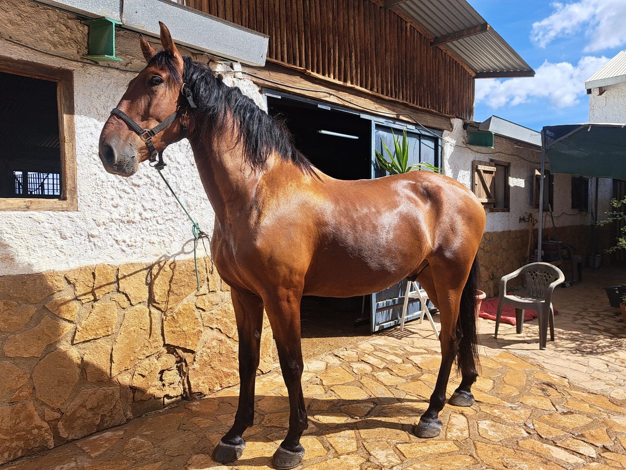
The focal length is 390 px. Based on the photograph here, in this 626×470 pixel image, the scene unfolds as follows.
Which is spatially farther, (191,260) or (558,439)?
(191,260)

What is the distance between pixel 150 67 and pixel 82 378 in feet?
6.93

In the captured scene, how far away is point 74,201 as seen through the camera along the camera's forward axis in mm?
2623

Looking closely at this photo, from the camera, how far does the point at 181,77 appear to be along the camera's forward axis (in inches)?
77.5

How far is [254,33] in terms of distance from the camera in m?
3.05

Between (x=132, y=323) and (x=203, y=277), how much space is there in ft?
2.15

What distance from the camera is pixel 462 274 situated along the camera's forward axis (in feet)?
9.03

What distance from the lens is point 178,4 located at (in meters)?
2.61

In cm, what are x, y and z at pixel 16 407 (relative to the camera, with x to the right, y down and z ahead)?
(-184, 107, 241)

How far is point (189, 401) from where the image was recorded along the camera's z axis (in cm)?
319

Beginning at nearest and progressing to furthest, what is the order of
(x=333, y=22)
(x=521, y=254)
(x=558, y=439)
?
(x=558, y=439)
(x=333, y=22)
(x=521, y=254)

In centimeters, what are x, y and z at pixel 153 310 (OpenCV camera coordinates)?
(-124, 59, 301)

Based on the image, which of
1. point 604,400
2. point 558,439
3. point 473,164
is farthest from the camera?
point 473,164

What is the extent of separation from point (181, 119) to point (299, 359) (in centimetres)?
147

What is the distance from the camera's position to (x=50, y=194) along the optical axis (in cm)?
741

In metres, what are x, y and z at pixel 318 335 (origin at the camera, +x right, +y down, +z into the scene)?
(0.07, 1.25, 4.84)

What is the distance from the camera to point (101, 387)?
2.75 metres

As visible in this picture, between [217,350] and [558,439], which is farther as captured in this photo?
[217,350]

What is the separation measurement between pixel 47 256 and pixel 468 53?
21.2ft

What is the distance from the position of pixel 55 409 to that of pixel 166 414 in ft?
2.45

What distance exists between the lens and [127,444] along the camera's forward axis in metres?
2.57

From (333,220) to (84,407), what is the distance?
2152 millimetres

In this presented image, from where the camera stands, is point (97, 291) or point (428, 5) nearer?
point (97, 291)
